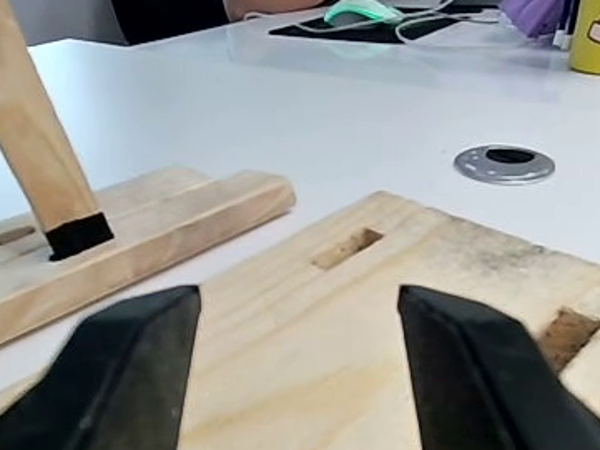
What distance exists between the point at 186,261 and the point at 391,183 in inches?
5.41

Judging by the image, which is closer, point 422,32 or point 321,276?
point 321,276

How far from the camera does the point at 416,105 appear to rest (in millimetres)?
452

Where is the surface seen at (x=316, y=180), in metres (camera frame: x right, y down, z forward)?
(0.010, -0.028, 0.323)

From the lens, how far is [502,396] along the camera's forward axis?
61 mm

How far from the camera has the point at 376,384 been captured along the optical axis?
0.142m

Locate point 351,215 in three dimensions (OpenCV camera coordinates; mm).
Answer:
(23, -4, 233)

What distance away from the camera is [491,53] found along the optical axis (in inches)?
24.05

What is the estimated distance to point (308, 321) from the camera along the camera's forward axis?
0.169 meters

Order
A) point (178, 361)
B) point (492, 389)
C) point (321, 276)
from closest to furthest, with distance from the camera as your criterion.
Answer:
point (492, 389)
point (178, 361)
point (321, 276)

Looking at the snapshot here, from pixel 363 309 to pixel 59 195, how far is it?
13.7 cm

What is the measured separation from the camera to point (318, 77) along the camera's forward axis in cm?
55.3

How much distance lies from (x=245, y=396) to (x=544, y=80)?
18.44 inches

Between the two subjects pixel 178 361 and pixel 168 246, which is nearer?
pixel 178 361

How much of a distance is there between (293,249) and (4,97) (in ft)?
0.409

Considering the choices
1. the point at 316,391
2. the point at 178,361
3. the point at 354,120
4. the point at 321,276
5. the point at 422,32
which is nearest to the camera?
the point at 178,361

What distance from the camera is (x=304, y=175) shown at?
33.2 centimetres

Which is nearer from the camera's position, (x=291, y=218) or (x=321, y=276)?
(x=321, y=276)

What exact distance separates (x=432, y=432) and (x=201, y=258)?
0.179 meters

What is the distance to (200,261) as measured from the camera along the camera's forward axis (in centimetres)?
24.3

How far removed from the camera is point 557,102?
43.8 cm

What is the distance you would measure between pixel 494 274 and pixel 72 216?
0.573 ft

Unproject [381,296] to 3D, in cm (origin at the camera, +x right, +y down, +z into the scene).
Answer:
(2.9, 2.6, 17.8)
